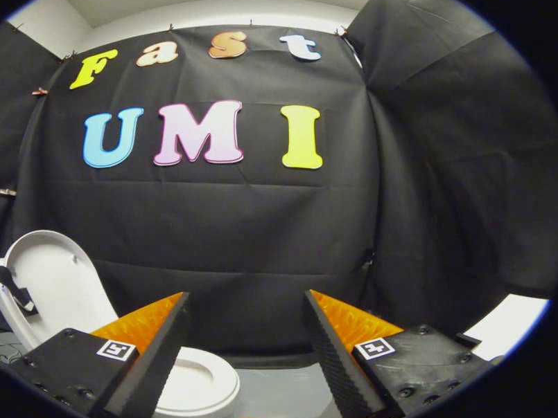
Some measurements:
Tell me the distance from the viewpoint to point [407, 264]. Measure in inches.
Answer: Depth: 29.8 in.
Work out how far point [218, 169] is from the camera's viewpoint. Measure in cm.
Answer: Point [218, 169] sits about 82.1 cm away.
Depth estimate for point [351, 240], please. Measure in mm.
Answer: 867 mm or so.
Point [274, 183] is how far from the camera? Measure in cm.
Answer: 84.3 cm, roughly.
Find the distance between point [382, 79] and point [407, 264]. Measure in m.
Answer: About 0.949 m apart.
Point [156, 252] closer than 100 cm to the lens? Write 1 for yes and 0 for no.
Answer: 1
